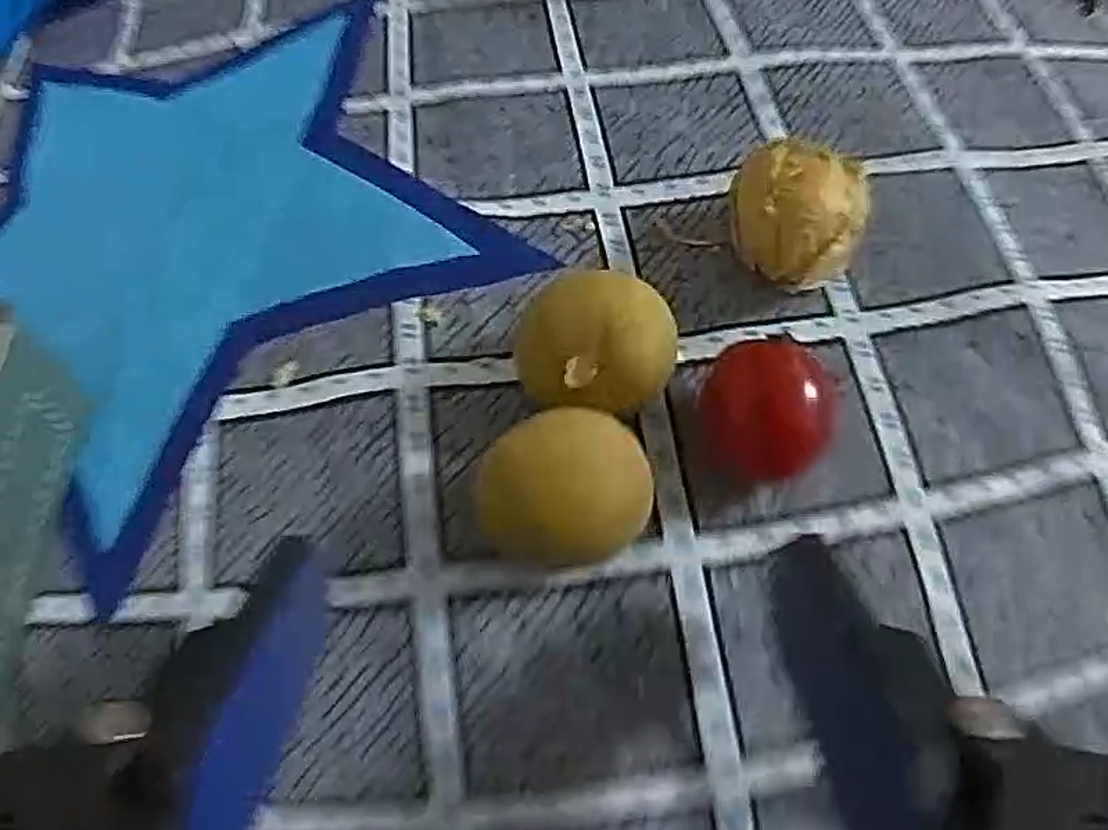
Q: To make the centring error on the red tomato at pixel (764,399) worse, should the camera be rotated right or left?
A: Left
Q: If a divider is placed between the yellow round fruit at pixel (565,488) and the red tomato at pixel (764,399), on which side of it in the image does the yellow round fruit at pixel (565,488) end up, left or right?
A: Left
